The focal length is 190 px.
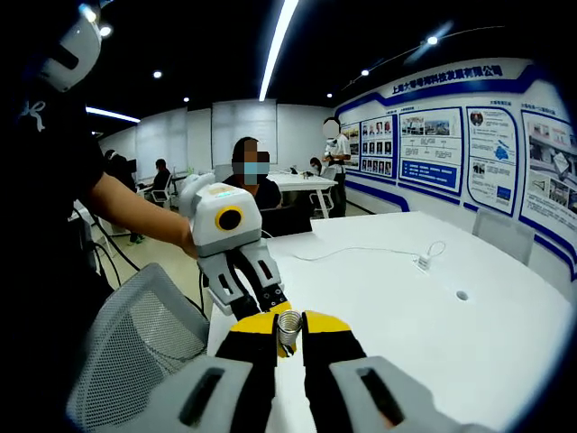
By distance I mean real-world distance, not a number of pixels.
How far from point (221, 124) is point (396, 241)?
187.38 inches

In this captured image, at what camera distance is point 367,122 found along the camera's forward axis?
3127 millimetres

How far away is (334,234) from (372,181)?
3076 mm

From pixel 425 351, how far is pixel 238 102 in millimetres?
5252

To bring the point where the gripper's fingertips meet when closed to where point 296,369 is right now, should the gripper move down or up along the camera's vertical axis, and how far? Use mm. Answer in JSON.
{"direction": "down", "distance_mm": 168}

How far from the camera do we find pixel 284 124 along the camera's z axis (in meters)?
4.42

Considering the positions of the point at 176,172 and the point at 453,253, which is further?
the point at 176,172

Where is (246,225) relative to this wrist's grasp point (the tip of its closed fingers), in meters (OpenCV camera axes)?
(-0.051, -0.060, 0.067)

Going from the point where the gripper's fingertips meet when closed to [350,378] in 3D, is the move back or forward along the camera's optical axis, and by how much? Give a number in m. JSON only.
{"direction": "back", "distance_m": 0.082}

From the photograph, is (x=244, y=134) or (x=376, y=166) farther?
(x=244, y=134)

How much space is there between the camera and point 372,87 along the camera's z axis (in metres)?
2.64

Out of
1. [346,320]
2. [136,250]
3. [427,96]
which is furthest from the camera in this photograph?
[136,250]

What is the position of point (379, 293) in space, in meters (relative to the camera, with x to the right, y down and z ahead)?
(0.208, 0.168, 0.398)

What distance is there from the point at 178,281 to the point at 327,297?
68.53 inches

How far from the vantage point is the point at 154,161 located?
12.514 feet

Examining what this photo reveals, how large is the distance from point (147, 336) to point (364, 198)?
13.159 ft

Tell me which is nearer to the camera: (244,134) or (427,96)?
(427,96)

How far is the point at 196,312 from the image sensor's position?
306mm

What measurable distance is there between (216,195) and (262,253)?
0.08m

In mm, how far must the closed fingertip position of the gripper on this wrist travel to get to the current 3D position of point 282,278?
364

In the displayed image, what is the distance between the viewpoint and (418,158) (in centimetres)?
211.8

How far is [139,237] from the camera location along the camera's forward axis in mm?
2529

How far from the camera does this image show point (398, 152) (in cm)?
249.7

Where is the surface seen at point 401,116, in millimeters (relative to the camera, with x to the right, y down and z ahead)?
(1691, -1639, 2225)

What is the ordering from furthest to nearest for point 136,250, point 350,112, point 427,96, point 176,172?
point 176,172, point 350,112, point 136,250, point 427,96

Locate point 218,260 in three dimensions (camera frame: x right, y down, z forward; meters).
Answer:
(-0.078, 0.040, 0.190)

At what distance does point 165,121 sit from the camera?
3.60m
